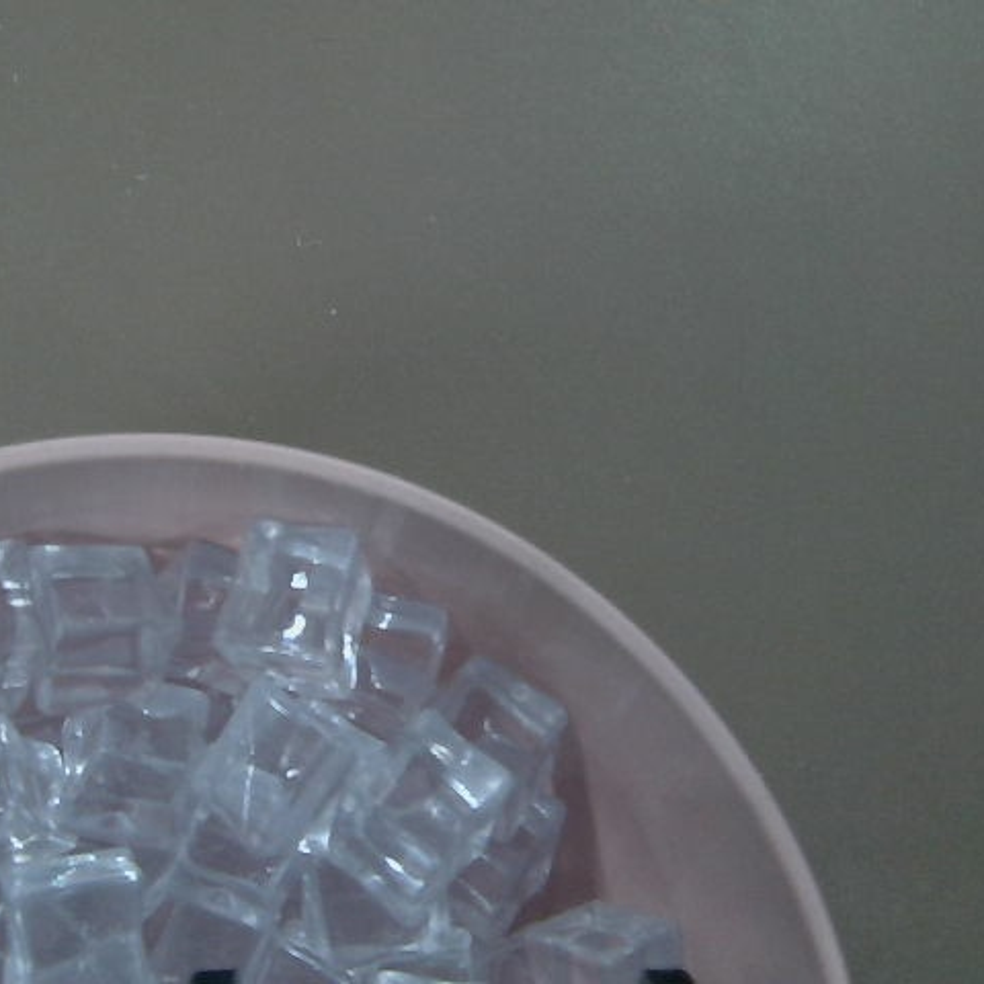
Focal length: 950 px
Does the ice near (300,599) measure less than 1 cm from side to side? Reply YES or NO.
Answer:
NO
